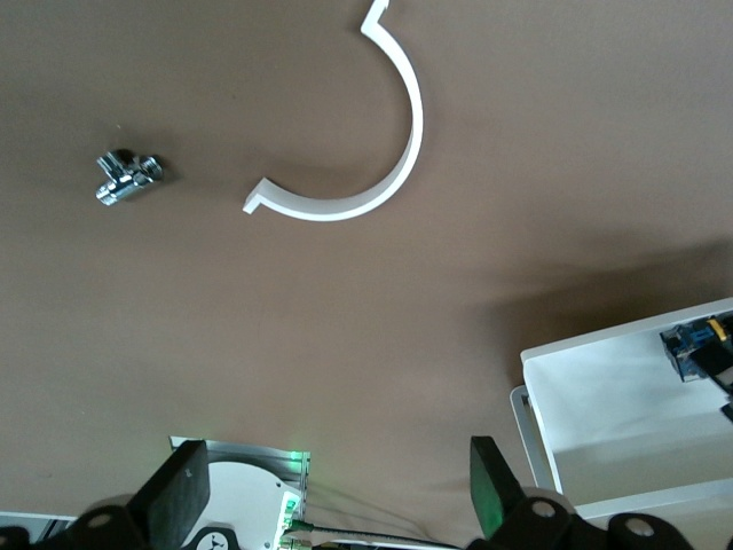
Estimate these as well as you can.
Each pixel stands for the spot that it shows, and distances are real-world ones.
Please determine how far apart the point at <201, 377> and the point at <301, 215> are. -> 27.5 cm
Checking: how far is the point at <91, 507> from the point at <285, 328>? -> 56.5 cm
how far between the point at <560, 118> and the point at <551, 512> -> 31.5 cm
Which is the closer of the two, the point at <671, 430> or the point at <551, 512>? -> the point at <551, 512>
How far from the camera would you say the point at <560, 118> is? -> 34.0 cm
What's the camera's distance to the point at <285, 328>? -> 48.1 cm
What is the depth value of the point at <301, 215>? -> 37.6 cm
